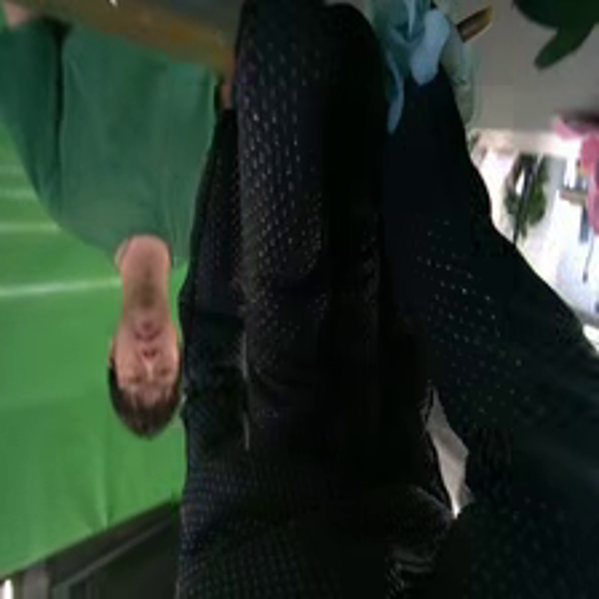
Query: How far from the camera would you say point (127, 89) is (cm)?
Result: Around 62.7 cm.
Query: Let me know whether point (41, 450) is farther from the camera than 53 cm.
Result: yes
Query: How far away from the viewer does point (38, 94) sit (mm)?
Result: Roughly 599 mm.
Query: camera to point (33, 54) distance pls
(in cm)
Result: Maybe 58.5 cm.
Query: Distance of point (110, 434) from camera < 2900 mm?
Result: yes
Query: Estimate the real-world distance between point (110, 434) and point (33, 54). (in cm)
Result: I get 105.3 cm.
